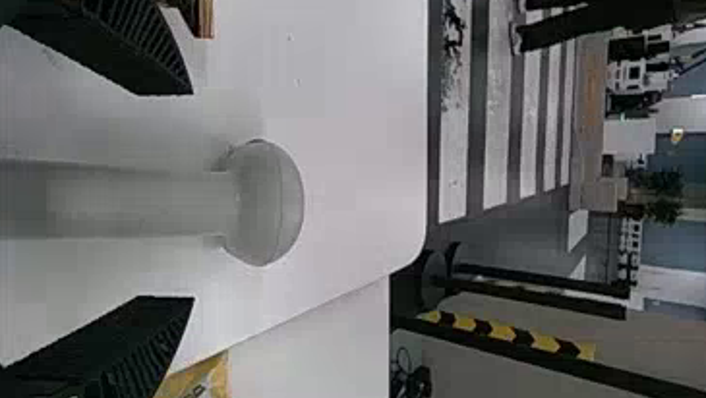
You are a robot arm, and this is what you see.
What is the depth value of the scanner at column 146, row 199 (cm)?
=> ~19.2 centimetres
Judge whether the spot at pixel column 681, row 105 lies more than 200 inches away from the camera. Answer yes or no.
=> Yes
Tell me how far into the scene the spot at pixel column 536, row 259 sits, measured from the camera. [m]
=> ~4.402 metres
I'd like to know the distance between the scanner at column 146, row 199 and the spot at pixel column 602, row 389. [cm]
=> ~212.4 centimetres
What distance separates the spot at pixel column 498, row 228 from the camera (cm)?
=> ~326.1 centimetres
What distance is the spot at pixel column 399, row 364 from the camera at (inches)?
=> ~82.0 inches
